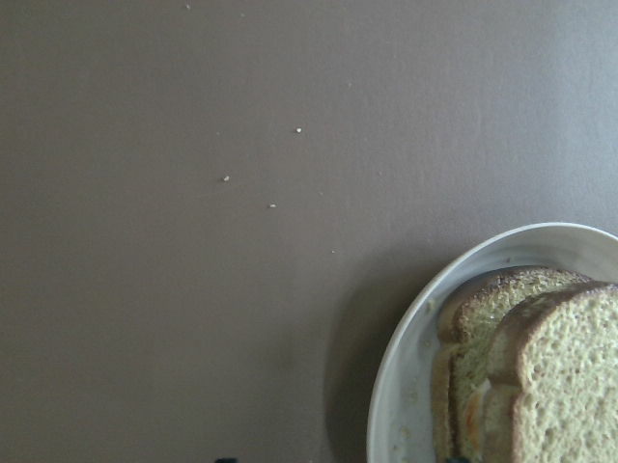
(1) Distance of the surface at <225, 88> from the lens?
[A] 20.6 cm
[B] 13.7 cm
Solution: A
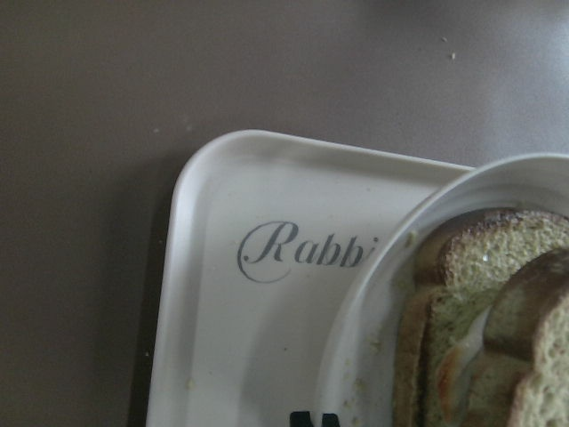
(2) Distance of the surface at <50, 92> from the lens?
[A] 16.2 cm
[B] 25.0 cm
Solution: A
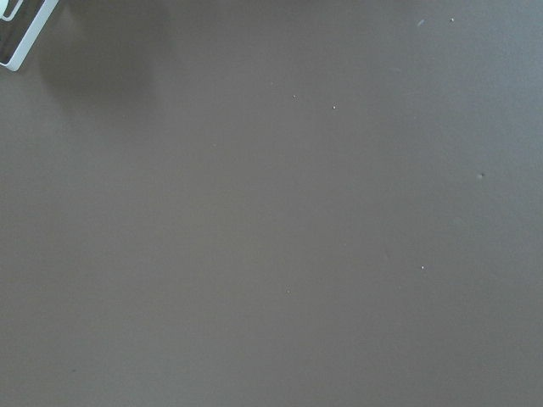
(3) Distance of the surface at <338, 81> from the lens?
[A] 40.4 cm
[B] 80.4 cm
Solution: A
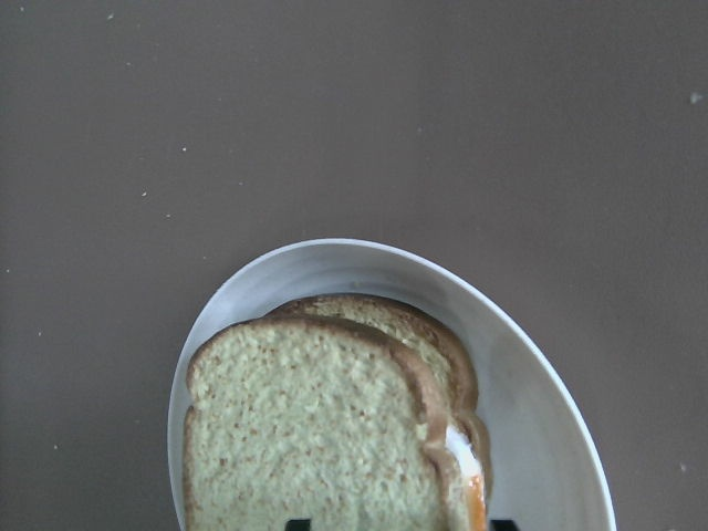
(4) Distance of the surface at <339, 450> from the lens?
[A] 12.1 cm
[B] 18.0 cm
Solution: B
